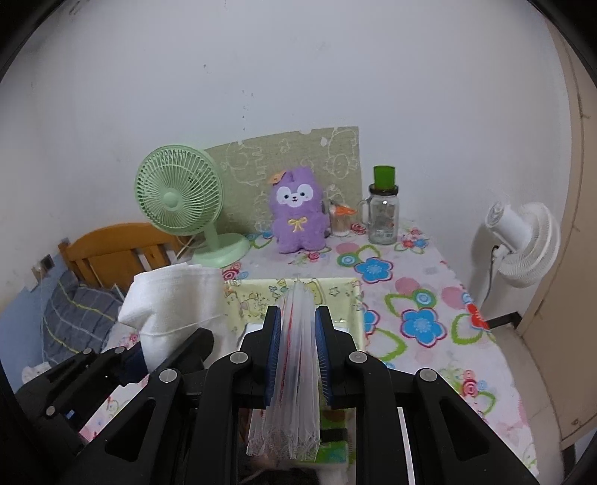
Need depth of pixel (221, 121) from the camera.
Its depth is about 53.2 cm.
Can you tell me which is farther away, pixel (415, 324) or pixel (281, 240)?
Pixel (281, 240) is deeper.
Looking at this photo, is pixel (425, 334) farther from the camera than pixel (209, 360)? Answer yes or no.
Yes
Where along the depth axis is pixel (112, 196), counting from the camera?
64.7 cm.
